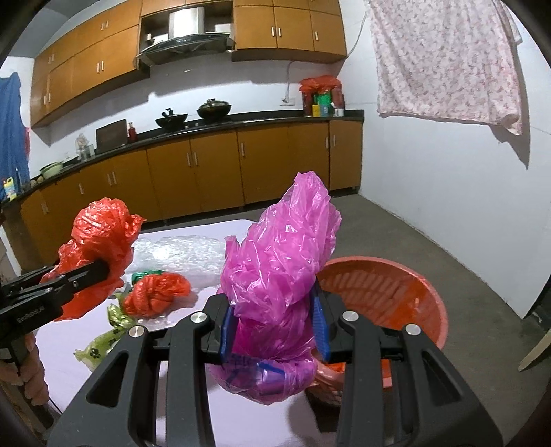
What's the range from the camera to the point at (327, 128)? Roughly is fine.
1.7 m.
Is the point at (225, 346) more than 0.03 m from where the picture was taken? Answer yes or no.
Yes.
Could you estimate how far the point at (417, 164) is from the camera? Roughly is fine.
1.2 m.
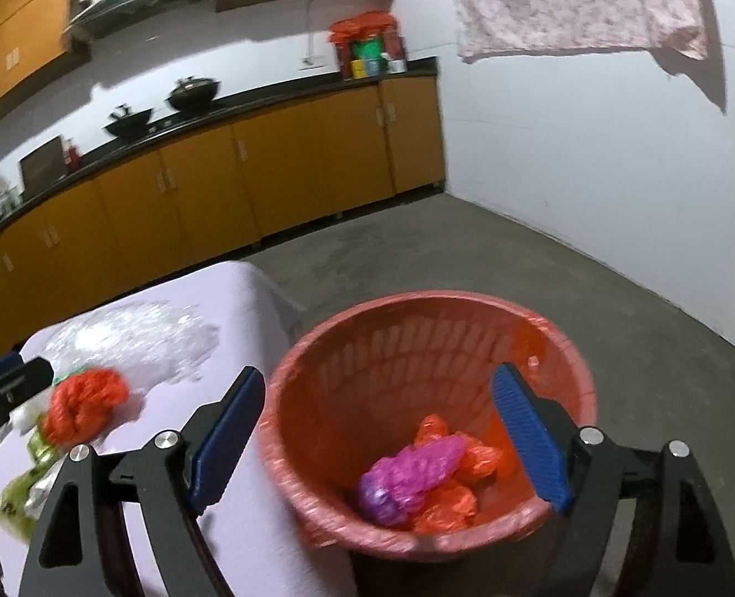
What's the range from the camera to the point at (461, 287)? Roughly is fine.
1.2 m.
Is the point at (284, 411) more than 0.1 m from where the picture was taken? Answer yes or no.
Yes.
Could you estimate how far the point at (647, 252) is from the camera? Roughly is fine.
0.9 m.
